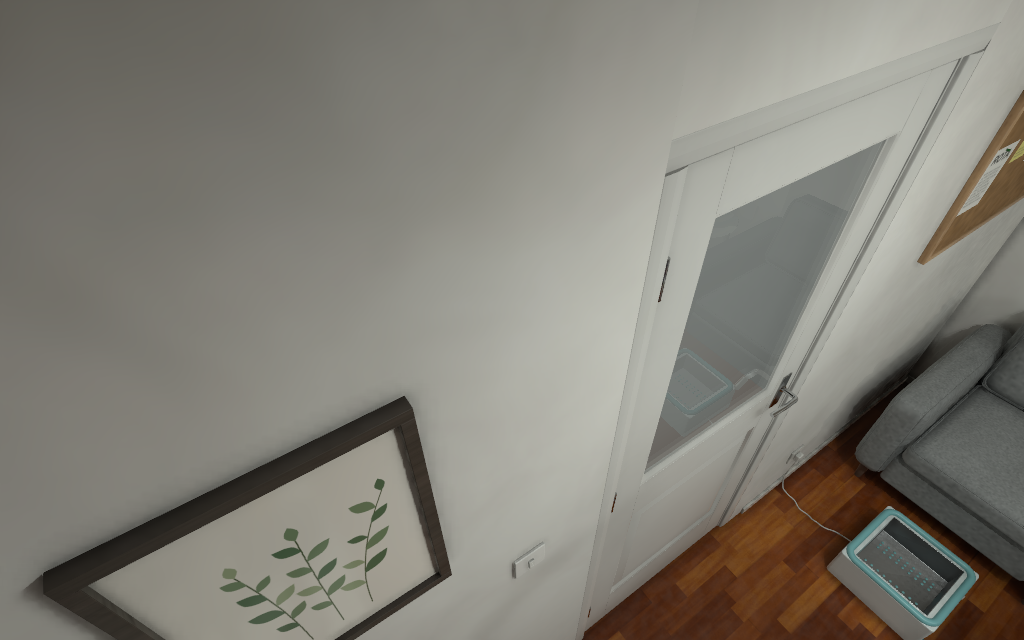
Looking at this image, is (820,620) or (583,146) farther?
(820,620)

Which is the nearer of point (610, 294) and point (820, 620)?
point (610, 294)

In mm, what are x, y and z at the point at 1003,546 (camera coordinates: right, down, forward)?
(1922, 886, 2071)

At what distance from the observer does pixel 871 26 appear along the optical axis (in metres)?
0.782

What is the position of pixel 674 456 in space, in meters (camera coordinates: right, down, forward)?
(0.460, 0.387, 1.500)

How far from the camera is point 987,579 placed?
2219mm

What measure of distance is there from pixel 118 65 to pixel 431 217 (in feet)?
0.868

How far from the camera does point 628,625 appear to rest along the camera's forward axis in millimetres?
2117

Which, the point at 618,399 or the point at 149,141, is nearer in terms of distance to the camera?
the point at 149,141

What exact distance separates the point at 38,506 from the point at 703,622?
2.287 metres

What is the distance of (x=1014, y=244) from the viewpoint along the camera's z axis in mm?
2356

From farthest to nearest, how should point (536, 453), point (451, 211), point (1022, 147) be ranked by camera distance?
point (1022, 147) → point (536, 453) → point (451, 211)

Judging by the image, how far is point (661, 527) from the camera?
6.107 ft

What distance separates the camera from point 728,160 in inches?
31.40

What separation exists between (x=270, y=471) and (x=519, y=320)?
0.344 meters

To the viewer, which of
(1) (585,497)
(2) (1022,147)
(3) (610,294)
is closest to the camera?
(3) (610,294)

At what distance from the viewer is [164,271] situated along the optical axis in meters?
0.414

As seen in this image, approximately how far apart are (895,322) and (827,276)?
96.0 centimetres

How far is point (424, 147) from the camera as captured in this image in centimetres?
48.1

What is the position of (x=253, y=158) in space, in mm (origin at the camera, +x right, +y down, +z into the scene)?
(-197, -123, 404)

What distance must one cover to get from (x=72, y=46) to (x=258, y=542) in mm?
543

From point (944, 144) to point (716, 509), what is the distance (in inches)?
60.85

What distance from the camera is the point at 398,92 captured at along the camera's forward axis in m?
0.439
